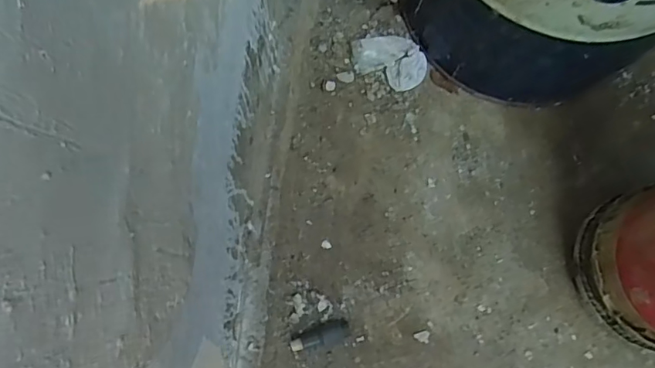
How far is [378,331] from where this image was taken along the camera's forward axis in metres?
1.118

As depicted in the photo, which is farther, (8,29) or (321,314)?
(321,314)

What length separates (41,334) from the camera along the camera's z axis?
33.3cm

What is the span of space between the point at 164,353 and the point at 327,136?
71.5cm

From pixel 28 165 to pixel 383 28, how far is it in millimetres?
1051

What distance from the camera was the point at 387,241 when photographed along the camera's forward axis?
1.150m

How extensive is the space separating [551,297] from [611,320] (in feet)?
0.392

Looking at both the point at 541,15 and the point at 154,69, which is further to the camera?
the point at 541,15

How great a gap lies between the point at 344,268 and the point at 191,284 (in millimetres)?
544

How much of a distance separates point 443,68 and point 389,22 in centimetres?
17.4

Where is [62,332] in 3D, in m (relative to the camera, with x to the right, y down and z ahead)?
(-0.178, 0.100, 0.357)

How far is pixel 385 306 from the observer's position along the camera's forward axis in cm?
112.7

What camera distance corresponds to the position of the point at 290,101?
3.740 feet

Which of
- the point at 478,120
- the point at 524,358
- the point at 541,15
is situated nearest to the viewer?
the point at 541,15

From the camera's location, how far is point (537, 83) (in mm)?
1143

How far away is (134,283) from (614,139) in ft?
3.678

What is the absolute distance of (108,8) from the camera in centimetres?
38.2

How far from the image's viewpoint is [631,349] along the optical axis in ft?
3.549

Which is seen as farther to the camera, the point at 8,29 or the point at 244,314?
the point at 244,314

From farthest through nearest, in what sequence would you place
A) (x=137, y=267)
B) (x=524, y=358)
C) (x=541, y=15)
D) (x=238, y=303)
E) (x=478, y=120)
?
(x=478, y=120) > (x=524, y=358) > (x=238, y=303) > (x=541, y=15) > (x=137, y=267)

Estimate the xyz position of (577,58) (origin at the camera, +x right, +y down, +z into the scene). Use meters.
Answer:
(0.466, -0.234, 0.990)

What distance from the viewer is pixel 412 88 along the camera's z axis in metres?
1.217

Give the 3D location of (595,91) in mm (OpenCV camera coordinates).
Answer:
(615, -212, 1215)
